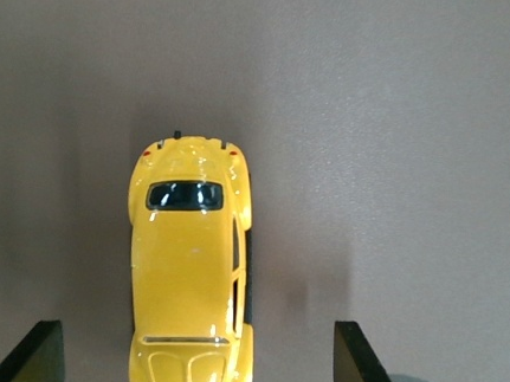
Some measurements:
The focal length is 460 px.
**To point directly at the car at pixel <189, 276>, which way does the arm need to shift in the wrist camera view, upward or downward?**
The answer is up.

